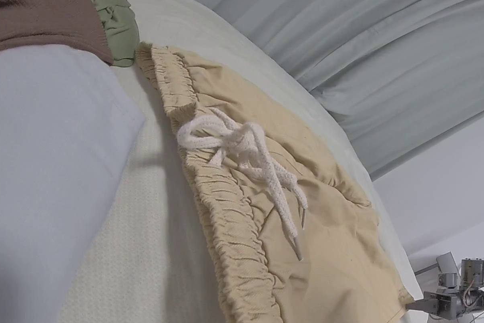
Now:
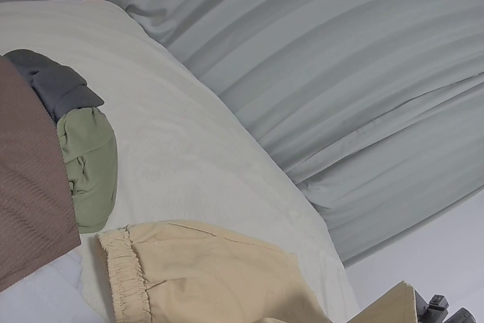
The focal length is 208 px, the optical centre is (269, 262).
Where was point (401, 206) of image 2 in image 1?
[424, 113]
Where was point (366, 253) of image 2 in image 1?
[390, 166]
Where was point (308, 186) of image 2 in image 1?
[322, 92]
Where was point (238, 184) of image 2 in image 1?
[253, 69]
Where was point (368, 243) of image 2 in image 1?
[391, 154]
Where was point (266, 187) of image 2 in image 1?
[281, 82]
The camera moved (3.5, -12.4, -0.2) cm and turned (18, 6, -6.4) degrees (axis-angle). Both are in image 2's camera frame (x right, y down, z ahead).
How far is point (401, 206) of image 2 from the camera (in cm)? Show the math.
Match in image 1: (424, 113)
Lens distortion: too large to triangulate
Estimated depth: about 169.5 cm
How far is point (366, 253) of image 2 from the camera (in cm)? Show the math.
Match in image 1: (390, 166)
Lens distortion: too large to triangulate
Estimated depth: about 217.9 cm
